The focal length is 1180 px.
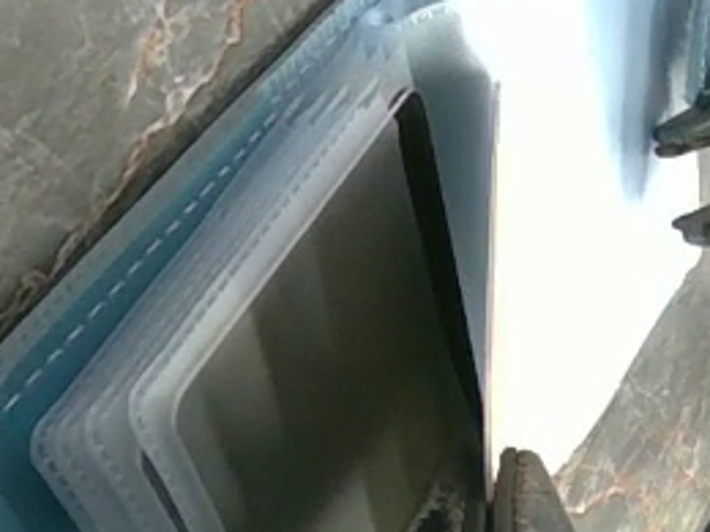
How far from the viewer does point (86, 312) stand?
11.5 cm

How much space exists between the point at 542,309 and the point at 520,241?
1.6 centimetres

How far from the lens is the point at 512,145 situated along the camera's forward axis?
0.527 feet

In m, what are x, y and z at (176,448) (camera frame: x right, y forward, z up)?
(-0.017, 0.117, -0.018)

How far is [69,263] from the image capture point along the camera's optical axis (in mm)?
120

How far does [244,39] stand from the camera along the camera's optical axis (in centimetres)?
13.2

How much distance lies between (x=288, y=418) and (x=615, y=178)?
8.3cm

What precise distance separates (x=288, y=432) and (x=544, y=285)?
0.063 m

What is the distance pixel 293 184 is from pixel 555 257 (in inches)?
2.55

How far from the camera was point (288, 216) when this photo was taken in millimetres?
126

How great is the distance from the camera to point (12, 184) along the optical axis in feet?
0.367

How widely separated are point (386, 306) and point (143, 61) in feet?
0.140

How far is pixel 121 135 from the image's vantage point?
0.121 meters

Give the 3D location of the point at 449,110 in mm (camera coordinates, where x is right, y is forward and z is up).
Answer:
(12, 149, 19)

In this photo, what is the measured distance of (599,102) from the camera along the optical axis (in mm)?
178

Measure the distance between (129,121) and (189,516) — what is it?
0.131 feet

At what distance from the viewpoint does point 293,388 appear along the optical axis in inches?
5.17

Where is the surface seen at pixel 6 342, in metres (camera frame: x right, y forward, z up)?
(-0.032, 0.113, -0.007)
